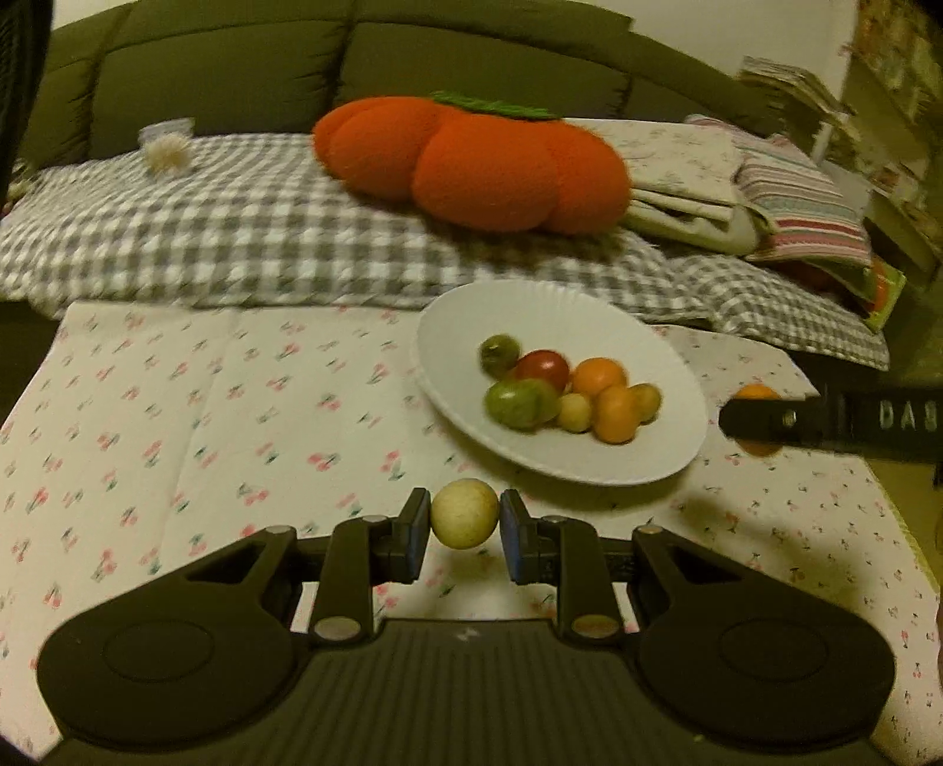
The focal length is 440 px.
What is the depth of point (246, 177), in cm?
40.3
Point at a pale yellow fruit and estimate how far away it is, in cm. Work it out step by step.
Pixel: (463, 514)
Edges: (464, 478), (464, 548)
Size in pixels = 548 - 478 = 70 px
Physical size ≈ 2.4 cm
Distance = focal length × physical size / size in pixels = 440 × 2.4 / 70 = 15.1 cm
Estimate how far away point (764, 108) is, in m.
0.795
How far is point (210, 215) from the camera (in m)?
0.326
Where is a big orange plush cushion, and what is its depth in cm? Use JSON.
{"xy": [476, 171], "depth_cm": 33.1}
